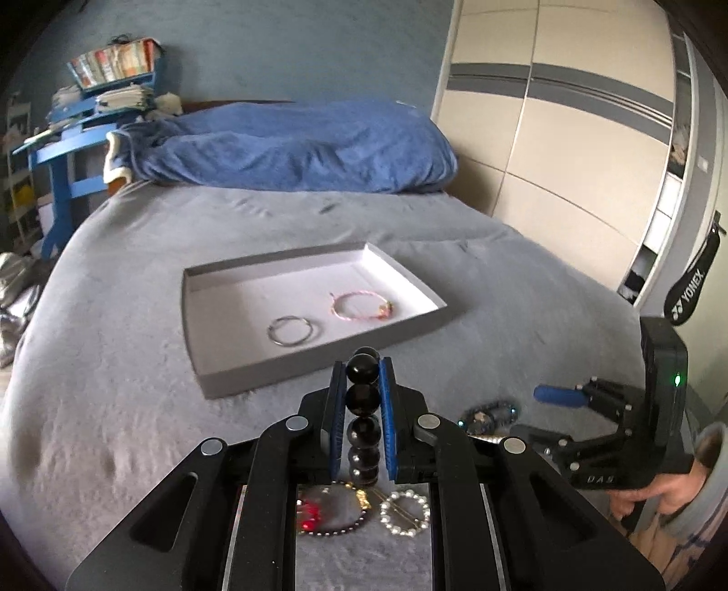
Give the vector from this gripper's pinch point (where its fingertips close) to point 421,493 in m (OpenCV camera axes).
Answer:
(0.045, 0.114, 0.045)

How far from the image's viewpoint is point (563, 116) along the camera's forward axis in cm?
92.4

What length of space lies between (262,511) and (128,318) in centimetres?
35.0

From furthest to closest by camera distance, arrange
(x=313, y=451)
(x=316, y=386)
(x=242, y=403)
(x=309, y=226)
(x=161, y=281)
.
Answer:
(x=309, y=226) → (x=161, y=281) → (x=316, y=386) → (x=242, y=403) → (x=313, y=451)

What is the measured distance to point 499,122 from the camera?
4.298 ft

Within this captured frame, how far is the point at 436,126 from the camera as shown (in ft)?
3.484

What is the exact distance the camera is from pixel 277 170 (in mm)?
863

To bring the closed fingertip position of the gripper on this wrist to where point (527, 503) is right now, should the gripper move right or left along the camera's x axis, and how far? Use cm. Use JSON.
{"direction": "right", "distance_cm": 3.5}

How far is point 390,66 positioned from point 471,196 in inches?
42.87

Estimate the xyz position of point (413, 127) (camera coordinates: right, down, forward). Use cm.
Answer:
(20.5, -72.3, 99.5)

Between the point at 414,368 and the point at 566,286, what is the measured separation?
20.72 inches

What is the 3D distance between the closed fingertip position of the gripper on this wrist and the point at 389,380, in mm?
33

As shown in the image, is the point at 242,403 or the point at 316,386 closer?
the point at 242,403

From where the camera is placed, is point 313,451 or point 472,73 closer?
point 313,451

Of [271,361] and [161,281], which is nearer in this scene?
[271,361]

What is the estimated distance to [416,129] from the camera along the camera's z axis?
99.2 centimetres

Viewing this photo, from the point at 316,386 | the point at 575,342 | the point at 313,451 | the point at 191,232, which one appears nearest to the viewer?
the point at 313,451

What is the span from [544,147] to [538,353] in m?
1.353

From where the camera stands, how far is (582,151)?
2.936 feet

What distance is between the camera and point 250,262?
36.2 cm

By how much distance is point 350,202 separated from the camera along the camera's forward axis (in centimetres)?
80.2

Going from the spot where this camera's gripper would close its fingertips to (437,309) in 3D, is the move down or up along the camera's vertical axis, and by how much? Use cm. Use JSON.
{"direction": "up", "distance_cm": 2.4}

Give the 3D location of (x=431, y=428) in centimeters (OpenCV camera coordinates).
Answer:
(1.9, 3.6, 7.2)

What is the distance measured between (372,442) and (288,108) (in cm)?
128.9

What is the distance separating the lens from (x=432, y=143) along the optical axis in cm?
99.4

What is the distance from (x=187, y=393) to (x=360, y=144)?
105.9 cm

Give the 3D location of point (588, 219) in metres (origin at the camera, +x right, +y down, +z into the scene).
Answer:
(1.056, -0.381, 0.967)
